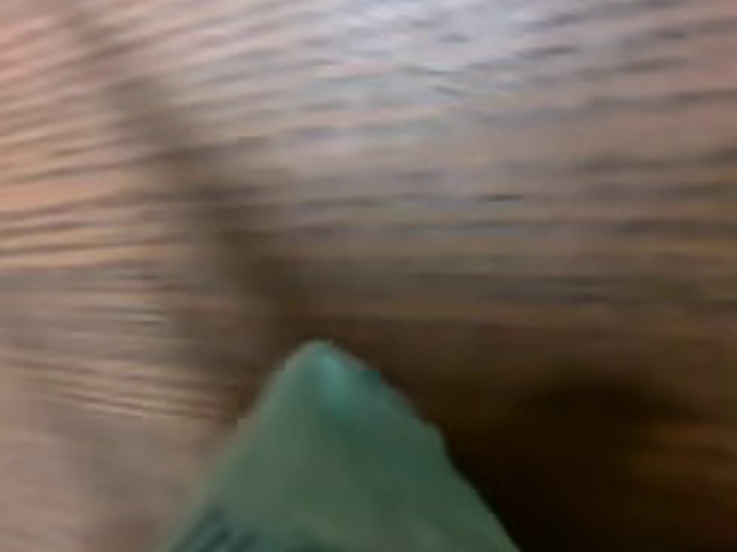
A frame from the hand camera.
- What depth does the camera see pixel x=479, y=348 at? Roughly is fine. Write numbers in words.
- ten centimetres
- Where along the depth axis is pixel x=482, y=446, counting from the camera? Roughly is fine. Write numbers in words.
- eleven centimetres
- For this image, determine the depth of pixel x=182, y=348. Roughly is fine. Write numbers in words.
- fourteen centimetres
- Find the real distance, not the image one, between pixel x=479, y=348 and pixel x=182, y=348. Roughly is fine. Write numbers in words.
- five centimetres
